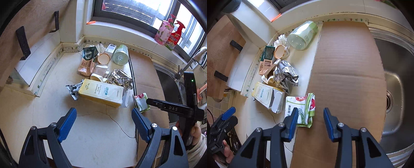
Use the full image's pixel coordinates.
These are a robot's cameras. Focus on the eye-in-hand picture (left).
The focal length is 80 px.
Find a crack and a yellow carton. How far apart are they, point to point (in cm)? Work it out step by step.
Crack: pixel (116, 122), depth ≈ 20.8 cm
Yellow carton: pixel (102, 93), depth ≈ 20.3 cm
Gap in the image plane ≈ 9.3 cm
Depth gap = 20.8 - 20.3 = 0.5 cm
Total distance = √(gap in the image plane² + depth gap²) = √(9.3² + 0.5²) = 9.3 cm
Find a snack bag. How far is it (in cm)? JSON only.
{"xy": [87, 60], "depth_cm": 26.4}
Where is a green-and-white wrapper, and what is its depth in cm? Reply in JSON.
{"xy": [141, 101], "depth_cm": 23.4}
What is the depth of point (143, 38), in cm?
35.5
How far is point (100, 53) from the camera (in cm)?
29.2
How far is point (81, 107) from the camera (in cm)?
21.6
